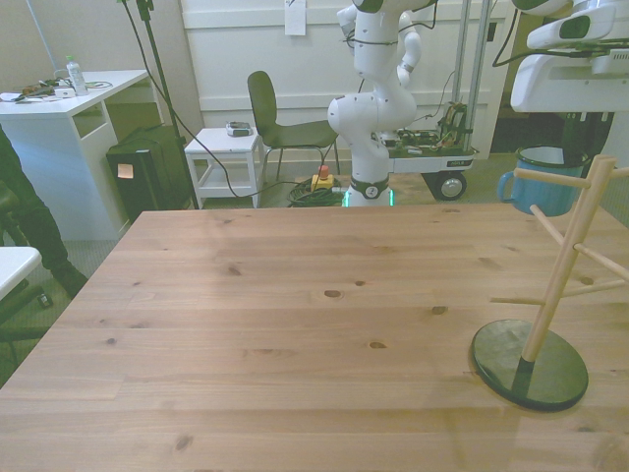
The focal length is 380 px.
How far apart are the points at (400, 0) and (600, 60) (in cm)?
47.4
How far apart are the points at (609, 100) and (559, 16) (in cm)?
15.7
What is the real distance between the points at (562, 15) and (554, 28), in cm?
13.1
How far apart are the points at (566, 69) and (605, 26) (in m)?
0.054
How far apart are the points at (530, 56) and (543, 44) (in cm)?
1.8
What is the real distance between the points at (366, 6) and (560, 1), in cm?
41.2
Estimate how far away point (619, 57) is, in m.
0.454
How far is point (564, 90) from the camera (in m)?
0.482
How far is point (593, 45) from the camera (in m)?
0.464
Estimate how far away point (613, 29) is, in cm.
43.7
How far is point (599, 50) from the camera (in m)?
0.462
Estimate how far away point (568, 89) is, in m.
0.481
